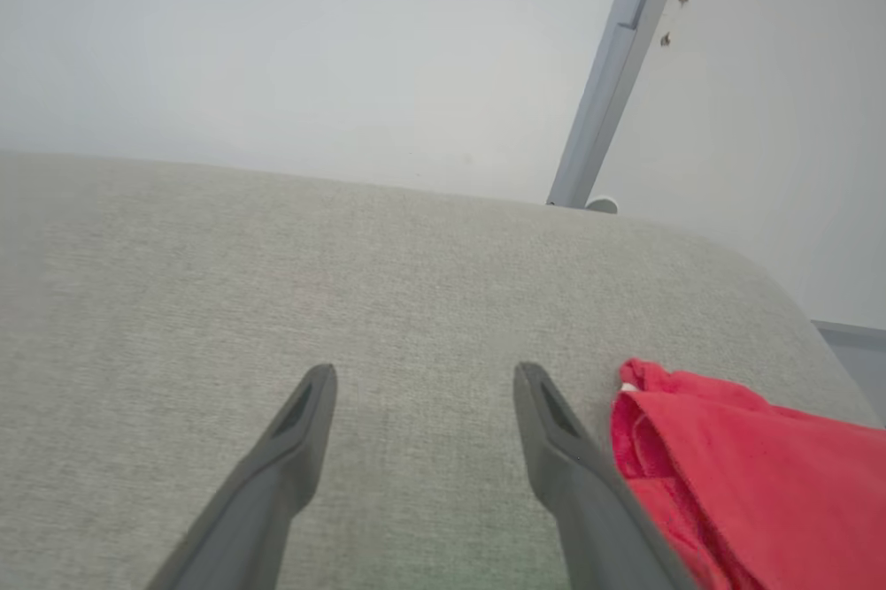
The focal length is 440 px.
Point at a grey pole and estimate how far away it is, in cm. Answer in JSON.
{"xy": [600, 97], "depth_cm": 46.6}
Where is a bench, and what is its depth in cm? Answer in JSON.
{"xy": [112, 294], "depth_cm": 22.4}
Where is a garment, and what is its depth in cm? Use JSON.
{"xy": [805, 495], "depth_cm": 14.2}
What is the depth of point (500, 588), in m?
0.147
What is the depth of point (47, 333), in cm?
20.1
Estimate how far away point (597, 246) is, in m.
0.327
